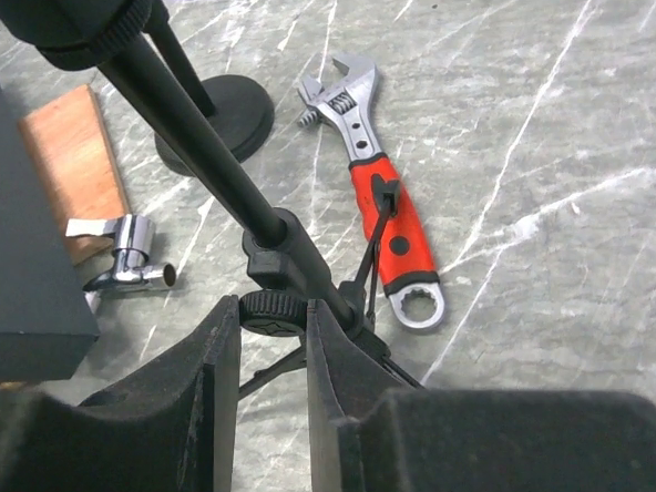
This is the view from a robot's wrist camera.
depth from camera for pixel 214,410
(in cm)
Maybe 9.5 cm.
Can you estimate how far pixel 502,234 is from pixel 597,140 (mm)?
96 mm
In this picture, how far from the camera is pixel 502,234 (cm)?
About 31.1 cm from the camera.
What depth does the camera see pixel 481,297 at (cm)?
About 29.2 cm from the camera.
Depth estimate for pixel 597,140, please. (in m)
Estimated at 0.332 m.
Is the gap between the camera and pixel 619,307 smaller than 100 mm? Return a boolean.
false
